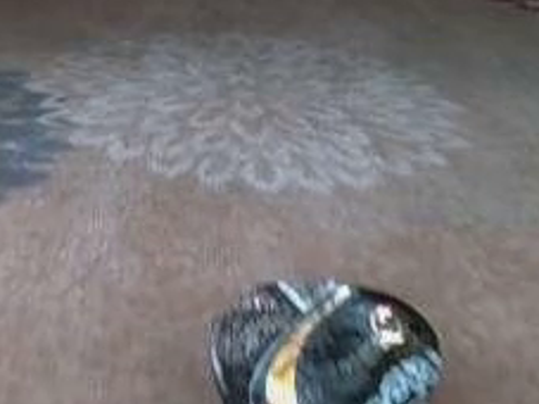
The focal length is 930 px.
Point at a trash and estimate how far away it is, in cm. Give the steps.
Position in the image: (321, 374)
Edges: (212, 375), (440, 375)
Apparent span = 440 − 212 = 228 px
Physical span ≈ 9.1 cm
Distance = focal length × physical span / apparent span = 930 × 9.1 / 228 = 37.1 cm
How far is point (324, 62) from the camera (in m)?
0.817
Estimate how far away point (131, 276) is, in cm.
49.1
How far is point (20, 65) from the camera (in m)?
0.770
